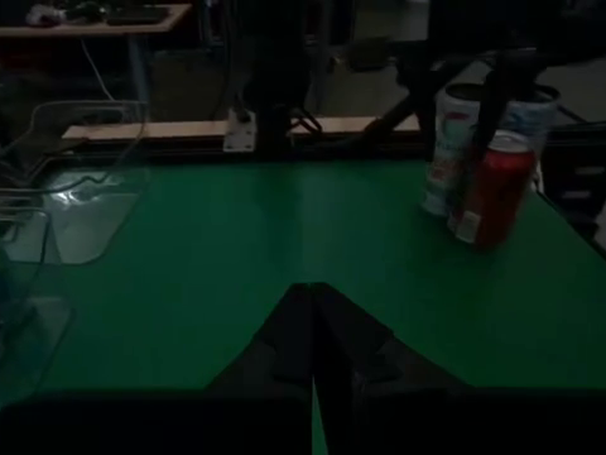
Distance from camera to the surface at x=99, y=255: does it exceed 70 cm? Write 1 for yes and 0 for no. 0
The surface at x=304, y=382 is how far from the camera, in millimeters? Somewhere near 60 mm.
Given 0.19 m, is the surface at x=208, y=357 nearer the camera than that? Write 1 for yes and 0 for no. 0
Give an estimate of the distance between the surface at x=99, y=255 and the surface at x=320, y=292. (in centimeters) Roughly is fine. Somewhere around 44 cm.
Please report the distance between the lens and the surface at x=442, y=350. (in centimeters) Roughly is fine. 38 cm.
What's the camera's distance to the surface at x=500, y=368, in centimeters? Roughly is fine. Somewhere near 36 cm.
